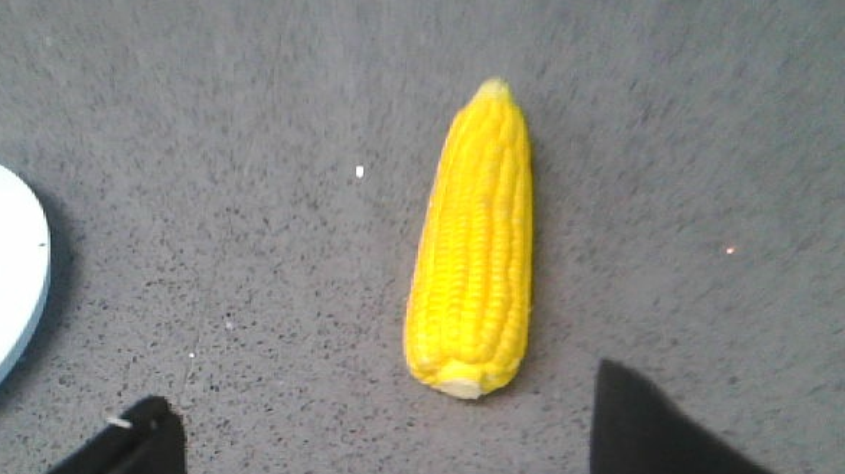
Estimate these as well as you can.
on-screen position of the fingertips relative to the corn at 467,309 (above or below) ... below
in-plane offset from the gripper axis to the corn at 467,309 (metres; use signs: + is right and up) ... (+0.03, -0.05)
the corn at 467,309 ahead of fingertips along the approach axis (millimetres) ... 157
